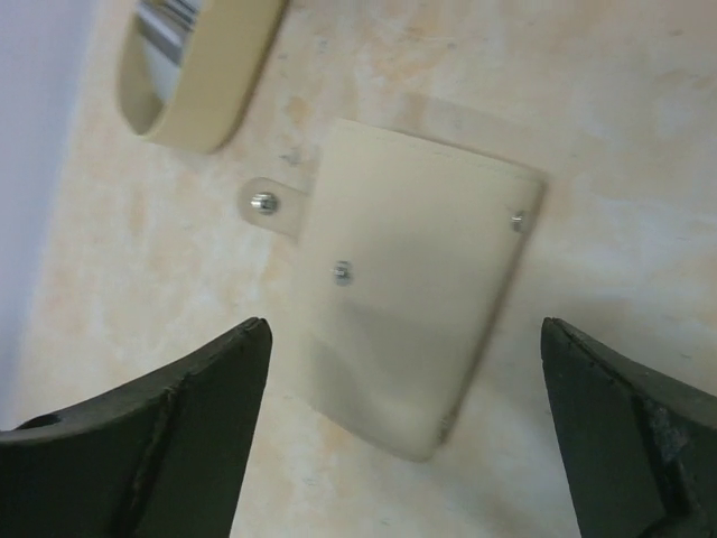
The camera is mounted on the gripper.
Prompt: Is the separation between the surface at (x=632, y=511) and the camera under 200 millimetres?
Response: Yes.

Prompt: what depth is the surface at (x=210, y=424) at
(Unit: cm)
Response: ~10.5 centimetres.

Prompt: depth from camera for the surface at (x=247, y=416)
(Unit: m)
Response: ~0.129 metres.

